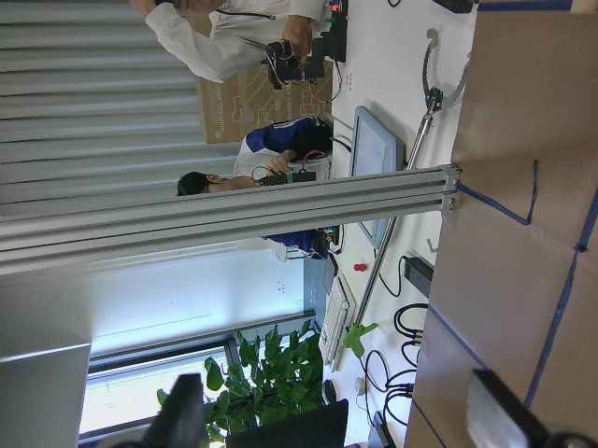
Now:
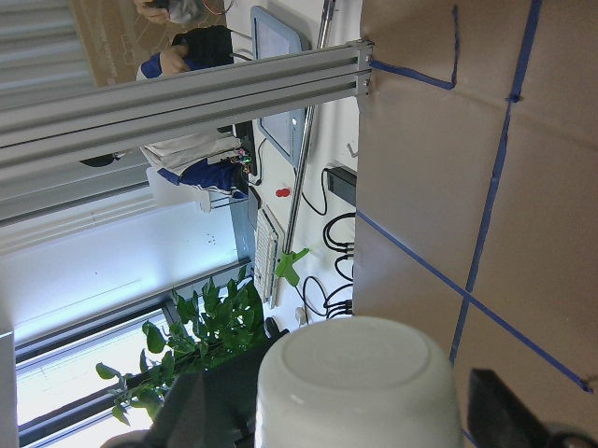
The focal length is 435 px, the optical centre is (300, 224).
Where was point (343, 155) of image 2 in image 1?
[422, 247]
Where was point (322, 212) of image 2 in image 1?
[396, 294]
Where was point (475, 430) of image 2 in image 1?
on the gripper
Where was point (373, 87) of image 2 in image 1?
[457, 205]
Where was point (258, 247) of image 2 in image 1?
[328, 311]
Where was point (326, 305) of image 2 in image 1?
[388, 385]
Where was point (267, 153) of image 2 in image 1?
[351, 229]
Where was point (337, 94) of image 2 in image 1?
[425, 208]
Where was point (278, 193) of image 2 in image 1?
[356, 267]
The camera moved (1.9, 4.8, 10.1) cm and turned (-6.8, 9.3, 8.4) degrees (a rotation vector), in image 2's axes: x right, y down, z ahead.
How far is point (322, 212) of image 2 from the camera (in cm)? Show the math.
In image 1: (396, 294)
Lens distortion: small
Without the rotation = (396, 294) rotated by (6.8, -9.3, -8.4) degrees = (329, 232)
Disparity in y = 232 − 212 = 20 px
Pixels from centre = 232 − 224 = 8 px
Depth = (focal length × move down − pixels from centre × move ahead) / disparity = (435 × 4.8 − 8 × 10.1) / 20 = (2088 − 80.8) / 20 = 2007.2 / 20 = 100.4 cm
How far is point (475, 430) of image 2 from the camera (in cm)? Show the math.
In image 1: it moves with the camera, so can't triangulate
Depth by eye ≈ 14.0 cm
